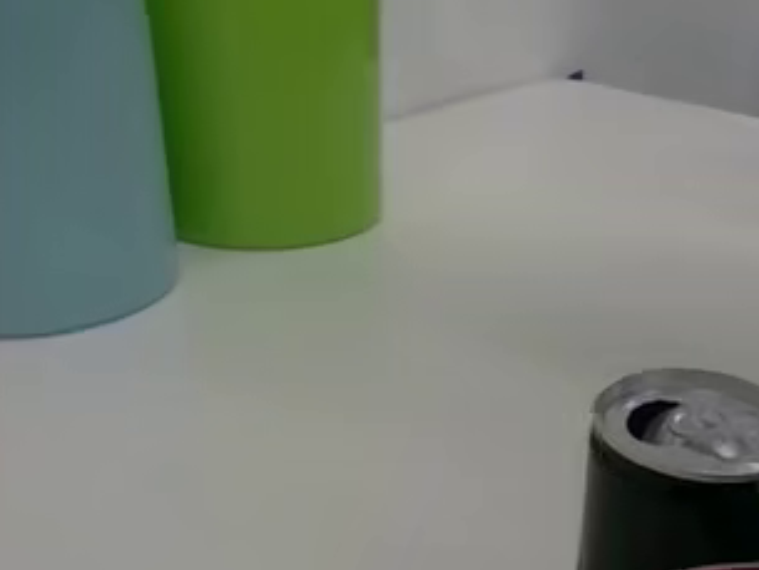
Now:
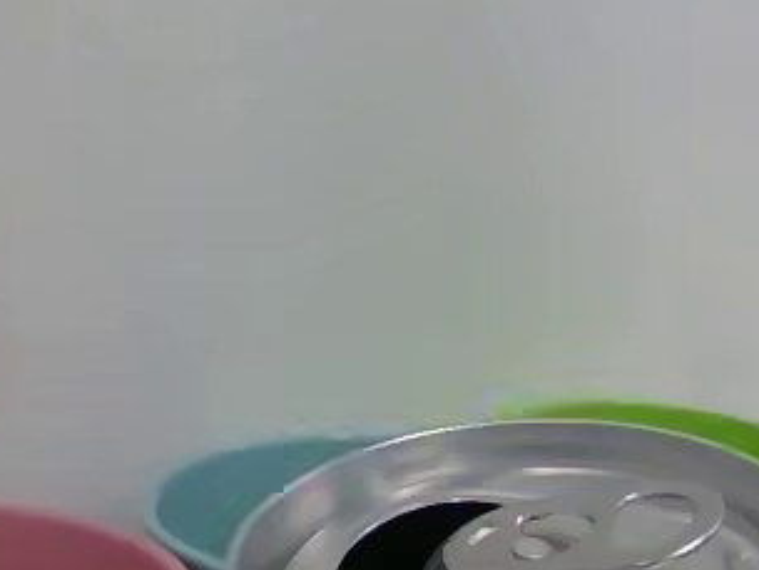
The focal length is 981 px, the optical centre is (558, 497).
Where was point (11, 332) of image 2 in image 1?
out of view
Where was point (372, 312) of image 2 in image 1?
out of view
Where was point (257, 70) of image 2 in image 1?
out of view
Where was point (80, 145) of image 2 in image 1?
out of view
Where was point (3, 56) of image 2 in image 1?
out of view
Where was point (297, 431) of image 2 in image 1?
out of view
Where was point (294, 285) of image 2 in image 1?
out of view
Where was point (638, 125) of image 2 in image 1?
out of view
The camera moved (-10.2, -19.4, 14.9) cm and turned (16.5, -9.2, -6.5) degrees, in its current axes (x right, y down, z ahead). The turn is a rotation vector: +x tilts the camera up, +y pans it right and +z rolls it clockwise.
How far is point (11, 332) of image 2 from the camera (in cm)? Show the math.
Same point in image 1: out of view, so can't triangulate
Depth ≈ 33.5 cm
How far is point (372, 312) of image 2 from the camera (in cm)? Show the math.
Same point in image 1: out of view, so can't triangulate
Depth ≈ 44.2 cm
